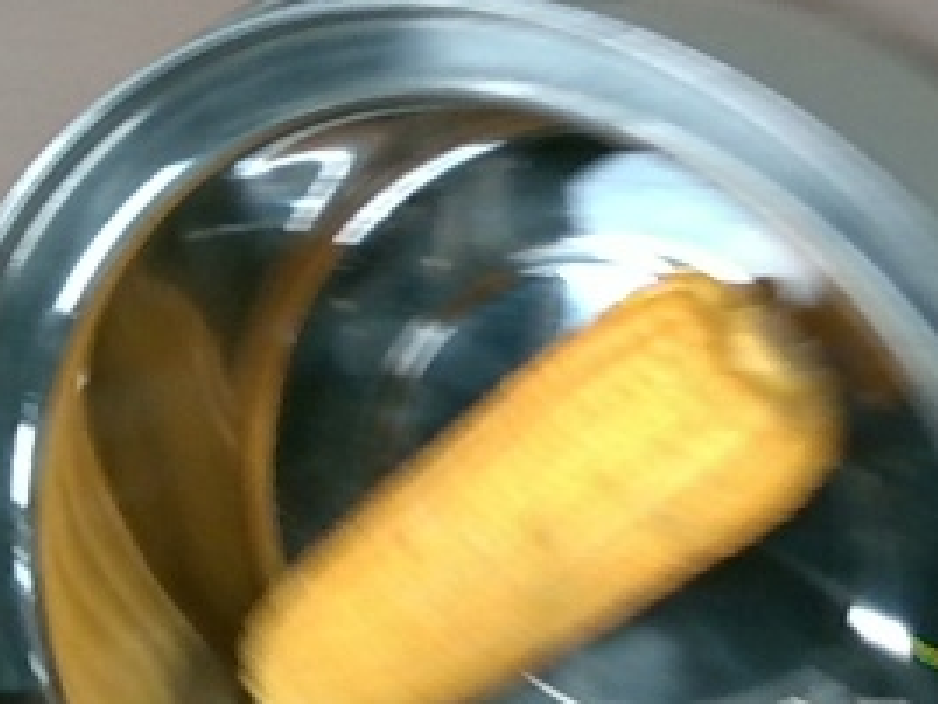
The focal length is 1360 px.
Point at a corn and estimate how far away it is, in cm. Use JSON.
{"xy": [670, 429], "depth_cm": 23.4}
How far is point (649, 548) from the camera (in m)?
0.243
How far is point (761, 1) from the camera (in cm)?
32.8
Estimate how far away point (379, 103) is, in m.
0.238
